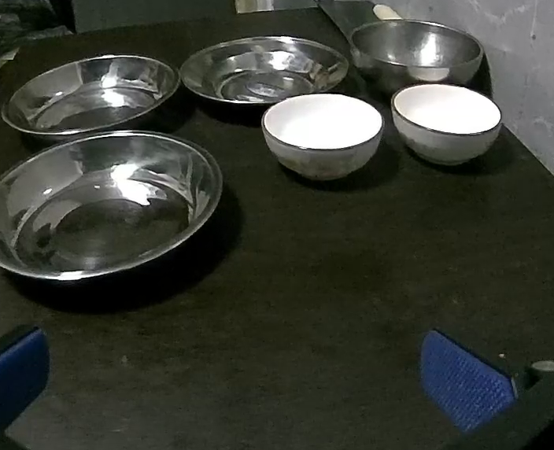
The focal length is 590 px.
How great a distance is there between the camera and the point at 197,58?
555 mm

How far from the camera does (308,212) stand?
1.292 ft

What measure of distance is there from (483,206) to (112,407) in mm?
275

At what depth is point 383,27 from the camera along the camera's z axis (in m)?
0.54

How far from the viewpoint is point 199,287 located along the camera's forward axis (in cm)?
33.8

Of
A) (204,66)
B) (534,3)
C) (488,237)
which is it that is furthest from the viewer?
(204,66)

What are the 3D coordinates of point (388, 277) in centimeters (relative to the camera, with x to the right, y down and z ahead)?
(6.6, 3.1, 34.1)

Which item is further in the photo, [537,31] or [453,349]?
[537,31]

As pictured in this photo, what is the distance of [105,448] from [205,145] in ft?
0.90

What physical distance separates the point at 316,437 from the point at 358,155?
0.664 feet

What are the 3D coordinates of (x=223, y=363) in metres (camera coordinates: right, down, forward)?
(-0.027, 0.072, 0.294)

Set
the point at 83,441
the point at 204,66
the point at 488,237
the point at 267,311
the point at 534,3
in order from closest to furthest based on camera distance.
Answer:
the point at 83,441
the point at 267,311
the point at 488,237
the point at 534,3
the point at 204,66

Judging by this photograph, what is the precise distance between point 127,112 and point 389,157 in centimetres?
23.9

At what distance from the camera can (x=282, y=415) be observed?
267 mm

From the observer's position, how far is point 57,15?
1.75m

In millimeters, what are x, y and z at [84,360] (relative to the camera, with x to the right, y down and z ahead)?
(-101, 74, 294)

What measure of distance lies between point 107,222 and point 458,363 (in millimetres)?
305

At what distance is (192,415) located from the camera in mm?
268

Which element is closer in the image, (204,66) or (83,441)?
(83,441)

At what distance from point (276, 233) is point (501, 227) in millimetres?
151

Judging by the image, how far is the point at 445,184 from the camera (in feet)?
1.35

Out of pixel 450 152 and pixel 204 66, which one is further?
pixel 204 66

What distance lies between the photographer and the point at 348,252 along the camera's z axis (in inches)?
14.14
